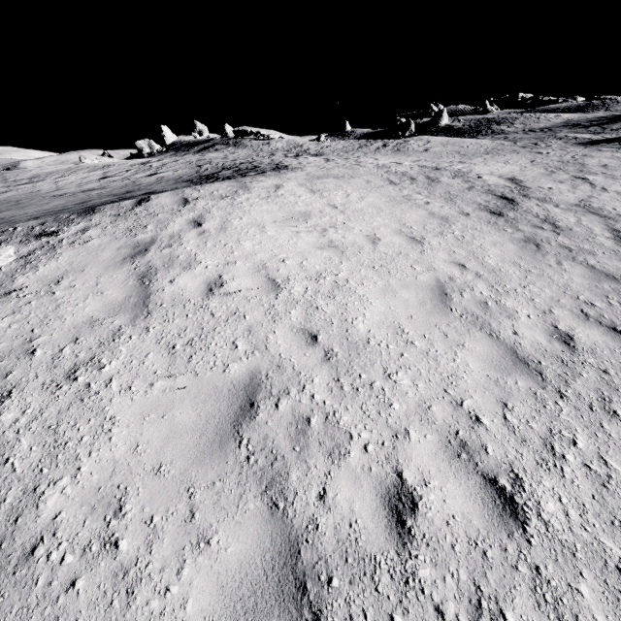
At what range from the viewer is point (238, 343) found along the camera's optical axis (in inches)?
178

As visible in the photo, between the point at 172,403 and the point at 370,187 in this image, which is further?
the point at 370,187

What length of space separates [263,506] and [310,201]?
27.1 ft

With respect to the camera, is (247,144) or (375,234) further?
(247,144)

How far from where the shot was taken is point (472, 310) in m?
5.50

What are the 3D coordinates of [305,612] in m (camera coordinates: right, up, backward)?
(-0.04, -2.38, -2.44)

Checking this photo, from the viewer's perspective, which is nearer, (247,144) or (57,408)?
(57,408)

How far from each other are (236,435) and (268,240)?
14.8ft

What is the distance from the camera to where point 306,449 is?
11.2ft

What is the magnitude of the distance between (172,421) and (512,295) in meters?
6.23

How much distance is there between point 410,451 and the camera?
135 inches

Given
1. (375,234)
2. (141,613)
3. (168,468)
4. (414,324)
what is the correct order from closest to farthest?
(141,613) < (168,468) < (414,324) < (375,234)

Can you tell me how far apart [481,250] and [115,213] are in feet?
28.7

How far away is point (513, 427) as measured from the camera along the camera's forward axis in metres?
3.73

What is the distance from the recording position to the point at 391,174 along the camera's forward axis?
14.8 m

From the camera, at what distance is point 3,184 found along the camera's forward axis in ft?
60.4

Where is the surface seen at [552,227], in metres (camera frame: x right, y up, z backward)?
(6.93, 2.38, -8.89)

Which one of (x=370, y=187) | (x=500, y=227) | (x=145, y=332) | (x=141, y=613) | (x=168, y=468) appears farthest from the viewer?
(x=370, y=187)

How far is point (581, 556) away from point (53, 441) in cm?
529

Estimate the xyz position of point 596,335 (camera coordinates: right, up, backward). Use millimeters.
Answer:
(4731, -410, -5141)

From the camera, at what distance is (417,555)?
2738 mm

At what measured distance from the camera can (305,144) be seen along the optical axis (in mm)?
32250

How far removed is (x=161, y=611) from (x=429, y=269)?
6.39 meters
